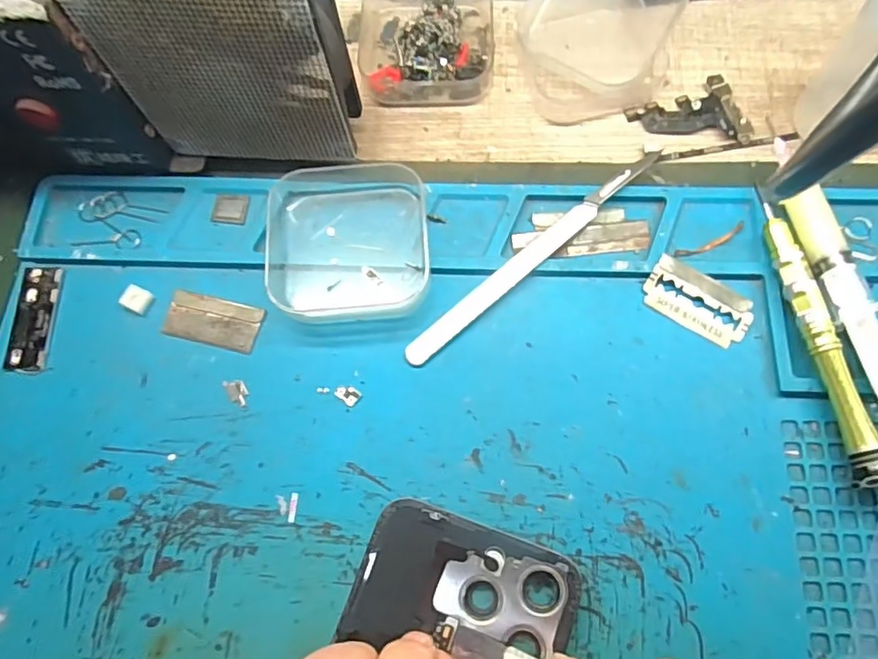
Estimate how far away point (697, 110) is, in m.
0.255
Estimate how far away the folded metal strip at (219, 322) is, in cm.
22.7
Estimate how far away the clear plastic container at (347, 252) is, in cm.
22.9
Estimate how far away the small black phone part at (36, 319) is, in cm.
22.9
